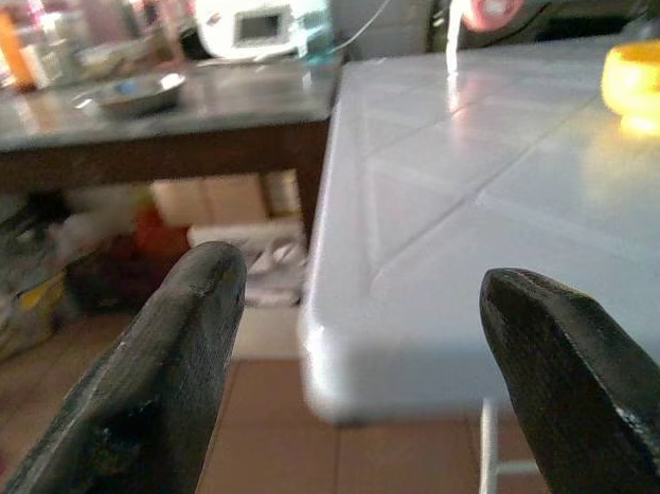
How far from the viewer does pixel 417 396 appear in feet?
0.60

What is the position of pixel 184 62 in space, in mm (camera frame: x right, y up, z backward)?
(-352, 447, -1037)

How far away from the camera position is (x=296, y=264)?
3.506 ft

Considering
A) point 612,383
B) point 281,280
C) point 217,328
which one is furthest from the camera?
point 281,280

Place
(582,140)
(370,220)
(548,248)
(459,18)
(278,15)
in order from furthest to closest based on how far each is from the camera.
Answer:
(278,15) > (459,18) > (582,140) > (370,220) > (548,248)

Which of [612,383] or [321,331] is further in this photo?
[321,331]

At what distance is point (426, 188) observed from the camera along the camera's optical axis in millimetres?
294

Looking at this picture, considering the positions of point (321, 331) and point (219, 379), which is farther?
point (321, 331)

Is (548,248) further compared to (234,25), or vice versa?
(234,25)

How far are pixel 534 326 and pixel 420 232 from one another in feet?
0.55

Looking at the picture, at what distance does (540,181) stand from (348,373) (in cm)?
19.7

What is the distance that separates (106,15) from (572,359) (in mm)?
1321

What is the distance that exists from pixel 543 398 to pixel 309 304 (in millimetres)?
133

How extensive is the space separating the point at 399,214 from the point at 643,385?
8.25 inches

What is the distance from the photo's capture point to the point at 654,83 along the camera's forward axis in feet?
0.99

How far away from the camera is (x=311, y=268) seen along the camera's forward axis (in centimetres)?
22.7

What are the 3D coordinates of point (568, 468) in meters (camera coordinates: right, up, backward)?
(0.039, -0.036, -0.070)

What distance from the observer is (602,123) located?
37.6cm

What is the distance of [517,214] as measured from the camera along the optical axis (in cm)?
25.2

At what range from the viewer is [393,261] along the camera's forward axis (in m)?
0.22

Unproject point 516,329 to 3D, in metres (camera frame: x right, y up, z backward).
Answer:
(0.038, -0.017, -0.087)

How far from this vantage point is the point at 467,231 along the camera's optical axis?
24.1 cm

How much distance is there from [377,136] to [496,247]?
0.22 metres
